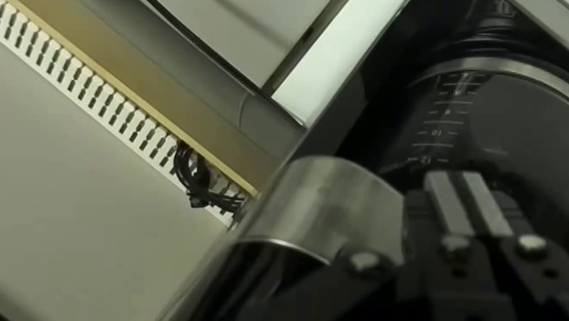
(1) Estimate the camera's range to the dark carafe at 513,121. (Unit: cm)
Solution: 31.4 centimetres
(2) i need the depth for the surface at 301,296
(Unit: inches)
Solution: 4.4 inches
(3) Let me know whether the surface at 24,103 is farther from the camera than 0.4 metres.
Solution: yes
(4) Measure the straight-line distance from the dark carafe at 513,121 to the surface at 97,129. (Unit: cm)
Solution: 47.2 centimetres
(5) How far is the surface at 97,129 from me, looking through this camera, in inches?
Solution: 26.5 inches
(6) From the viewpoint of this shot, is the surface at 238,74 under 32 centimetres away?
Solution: no
